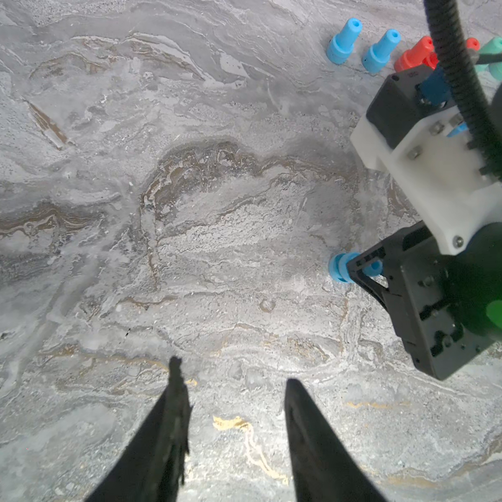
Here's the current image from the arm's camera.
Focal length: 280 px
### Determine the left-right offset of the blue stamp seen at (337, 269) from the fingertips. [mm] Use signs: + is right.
+95

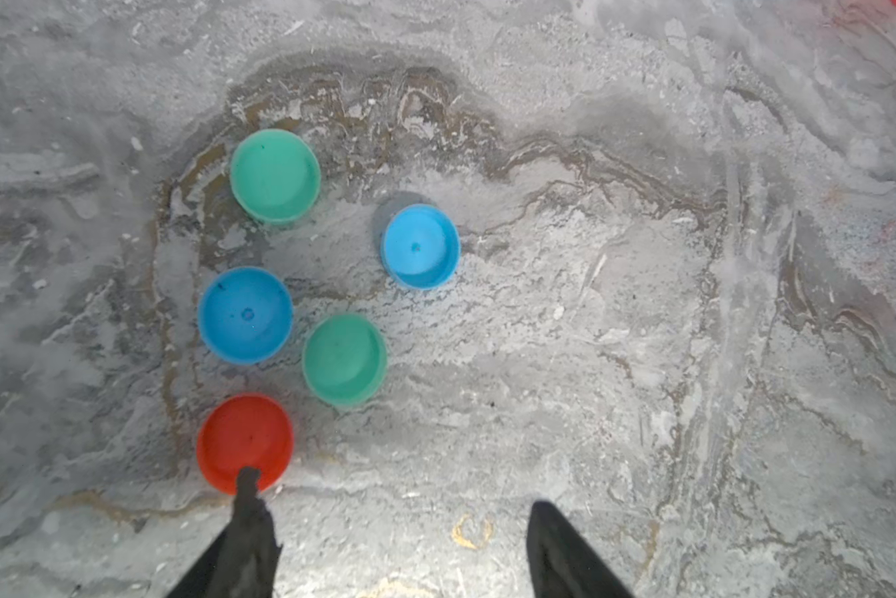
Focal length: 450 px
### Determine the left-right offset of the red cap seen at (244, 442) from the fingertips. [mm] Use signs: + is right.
-46

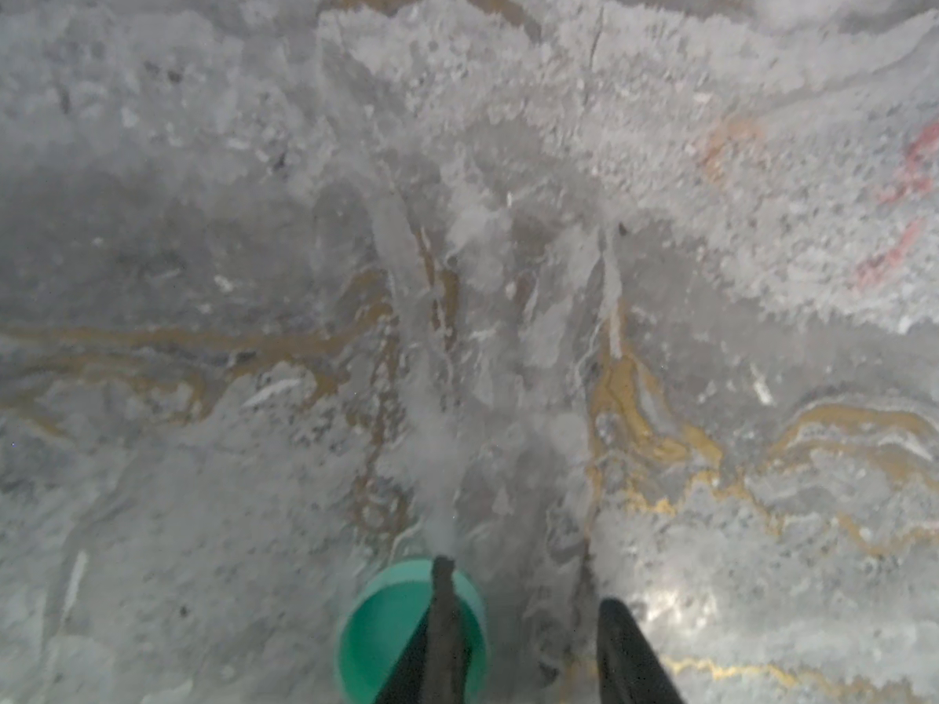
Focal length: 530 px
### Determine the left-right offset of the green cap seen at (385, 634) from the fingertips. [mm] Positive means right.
-25

